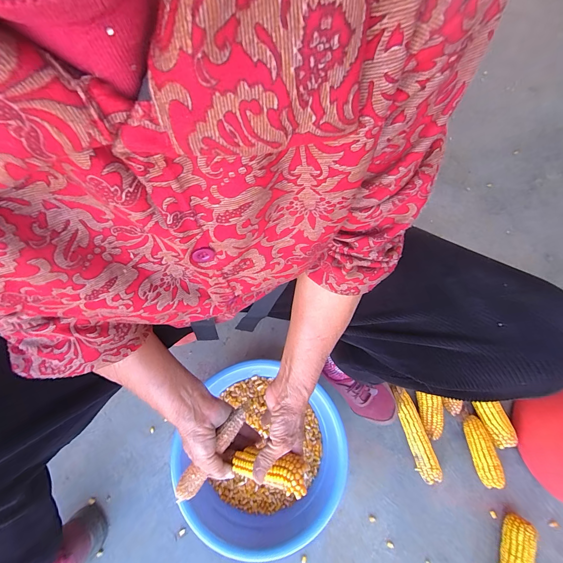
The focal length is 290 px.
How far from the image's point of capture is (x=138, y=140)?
116 millimetres

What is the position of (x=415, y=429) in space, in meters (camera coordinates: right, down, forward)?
(0.282, 0.311, 0.618)

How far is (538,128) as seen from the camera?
3.457 ft

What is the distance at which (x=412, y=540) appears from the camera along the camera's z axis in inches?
22.77

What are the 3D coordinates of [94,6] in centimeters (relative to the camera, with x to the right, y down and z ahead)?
(-5.2, -7.7, 8.2)

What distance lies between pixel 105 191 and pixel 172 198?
3.2 centimetres

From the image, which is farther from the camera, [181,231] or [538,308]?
[538,308]

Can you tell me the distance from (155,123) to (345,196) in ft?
0.37

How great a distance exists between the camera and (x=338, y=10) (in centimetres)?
9.8

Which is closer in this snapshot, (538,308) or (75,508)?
(538,308)

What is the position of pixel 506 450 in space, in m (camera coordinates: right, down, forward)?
(0.486, 0.364, 0.636)

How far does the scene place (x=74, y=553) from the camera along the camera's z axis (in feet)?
1.61

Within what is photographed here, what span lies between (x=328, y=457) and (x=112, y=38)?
63.4 centimetres

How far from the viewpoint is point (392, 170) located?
19.6cm

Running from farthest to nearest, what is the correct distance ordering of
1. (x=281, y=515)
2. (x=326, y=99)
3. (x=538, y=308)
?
1. (x=281, y=515)
2. (x=538, y=308)
3. (x=326, y=99)

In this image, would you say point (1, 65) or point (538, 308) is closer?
point (1, 65)

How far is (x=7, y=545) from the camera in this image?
14.25 inches

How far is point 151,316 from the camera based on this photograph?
0.24 meters

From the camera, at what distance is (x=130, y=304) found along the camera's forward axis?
0.22 metres

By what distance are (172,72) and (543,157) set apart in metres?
1.29

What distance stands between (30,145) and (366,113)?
0.14 metres

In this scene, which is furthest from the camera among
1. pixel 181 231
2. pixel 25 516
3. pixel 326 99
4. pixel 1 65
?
pixel 25 516

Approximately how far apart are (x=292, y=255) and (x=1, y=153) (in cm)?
16.9
